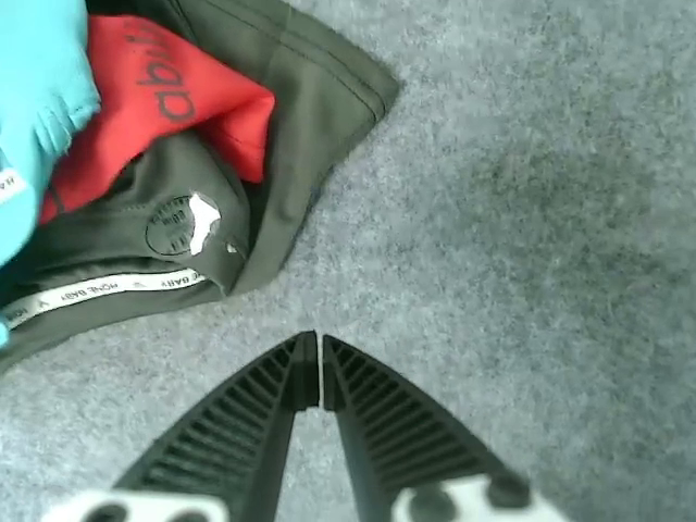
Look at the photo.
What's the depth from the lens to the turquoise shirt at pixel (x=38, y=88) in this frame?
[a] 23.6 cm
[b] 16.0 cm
b

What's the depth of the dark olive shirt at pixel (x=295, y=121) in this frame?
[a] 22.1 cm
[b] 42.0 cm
a

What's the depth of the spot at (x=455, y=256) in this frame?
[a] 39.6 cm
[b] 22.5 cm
b

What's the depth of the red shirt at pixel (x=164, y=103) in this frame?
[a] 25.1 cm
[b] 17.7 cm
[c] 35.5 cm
b

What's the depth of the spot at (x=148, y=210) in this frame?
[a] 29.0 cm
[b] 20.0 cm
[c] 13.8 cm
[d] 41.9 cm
b

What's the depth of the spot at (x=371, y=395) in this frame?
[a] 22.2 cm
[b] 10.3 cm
b

